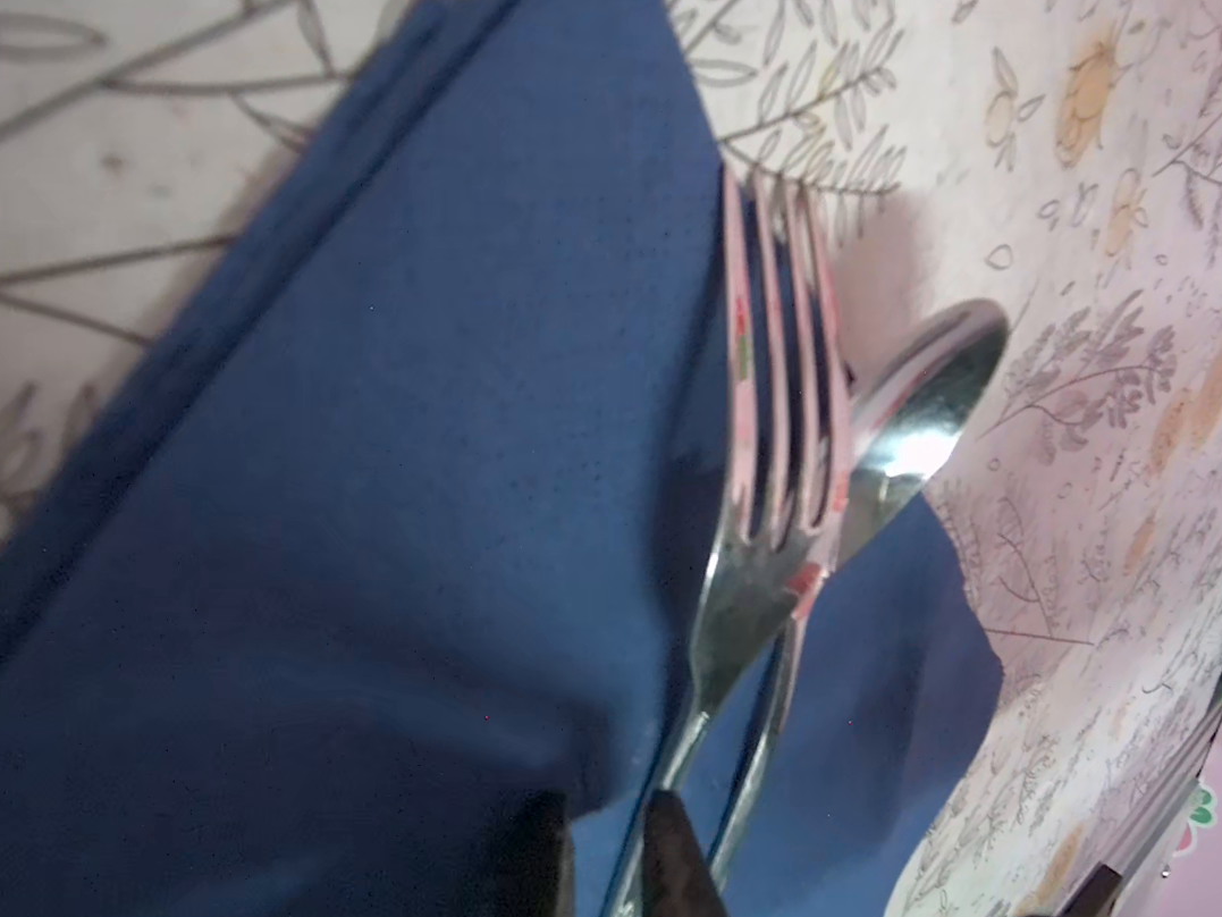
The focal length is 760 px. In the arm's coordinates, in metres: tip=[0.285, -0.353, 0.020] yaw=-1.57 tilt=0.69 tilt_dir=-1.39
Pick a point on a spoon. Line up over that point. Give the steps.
Spoon: at (920, 397)
Spot straight below the gripper: (582, 811)
Error right in the picture ~ 0.045 m
Error up in the picture ~ 0.046 m
Picture right, in the arm's axes = (cos(yaw), sin(yaw)) = (cos(-1.57), sin(-1.57)) = (0.001, -1.000)
Picture up, in the arm's axes = (-sin(yaw), cos(yaw)) = (1.000, 0.001)
Move = error right * picture right + error up * picture up = 0.045 * (0.001, -1.000) + 0.046 * (1.000, 0.001) = (0.046, -0.045) m
Goal = tip + move = (0.285, -0.353) + (0.046, -0.045) = (0.331, -0.398) m
Distance to move = sqrt(0.046**2 + (-0.045)**2) = 0.064 m
Lined up to begin with (within 0.02 m)? 0.064 >= 0.02, so no
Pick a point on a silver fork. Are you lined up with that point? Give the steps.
Silver fork: at (776, 535)
Spot straight below the gripper: (582, 811)
Error right in the picture ~ 0.021 m
Error up in the picture ~ 0.034 m
Picture right, in the arm's axes = (cos(yaw), sin(yaw)) = (cos(-1.57), sin(-1.57)) = (0.001, -1.000)
Picture up, in the arm's axes = (-sin(yaw), cos(yaw)) = (1.000, 0.001)
Move = error right * picture right + error up * picture up = 0.021 * (0.001, -1.000) + 0.034 * (1.000, 0.001) = (0.034, -0.021) m
Goal = tip + move = (0.285, -0.353) + (0.034, -0.021) = (0.319, -0.374) m
Distance to move = sqrt(0.034**2 + (-0.021)**2) = 0.040 m
Lined up (within 0.02 m)? 0.040 >= 0.02, so no
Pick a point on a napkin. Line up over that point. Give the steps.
Napkin: at (322, 620)
Spot straight below the gripper: (582, 811)
Error right in the picture ~ -0.028 m
Error up in the picture ~ 0.039 m
Picture right, in the arm's axes = (cos(yaw), sin(yaw)) = (cos(-1.57), sin(-1.57)) = (0.001, -1.000)
Picture up, in the arm's axes = (-sin(yaw), cos(yaw)) = (1.000, 0.001)
Move = error right * picture right + error up * picture up = -0.028 * (0.001, -1.000) + 0.039 * (1.000, 0.001) = (0.039, 0.028) m
Goal = tip + move = (0.285, -0.353) + (0.039, 0.028) = (0.324, -0.325) m
Distance to move = sqrt(0.039**2 + 0.028**2) = 0.048 m
Lined up to begin with (within 0.02 m)? 0.048 >= 0.02, so no
